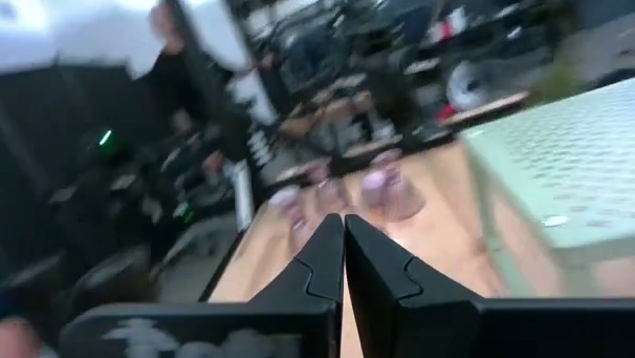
Length of the straight line joining the spot at pixel (543, 48) and the spot at pixel (305, 332)?
a. 5099 mm
b. 21729 mm
c. 8267 mm
d. 13403 mm
a.
What's the depth to the spot at pixel (305, 332)?
a. 20 mm
b. 34 mm
b.
Which object, the spot at pixel (613, 239) or the spot at pixel (543, 48), has more distance to the camera?
a. the spot at pixel (543, 48)
b. the spot at pixel (613, 239)
a.
What's the range from the camera to the spot at pixel (276, 239)?
a. 299 mm
b. 596 mm
b.
What's the length of the vector from the spot at pixel (316, 185) to the spot at pixel (613, 239)?
a. 488 mm
b. 1005 mm
c. 2071 mm
a.
How far apart are the spot at pixel (473, 72) and the spot at pixel (461, 28) in real space, point to point?
a. 1624 mm
b. 912 mm
c. 512 mm
d. 2894 mm
c.
What's the distance from my viewpoint to the spot at pixel (473, 72)?
a. 24885 mm
b. 3256 mm
c. 6413 mm
d. 12633 mm
b.
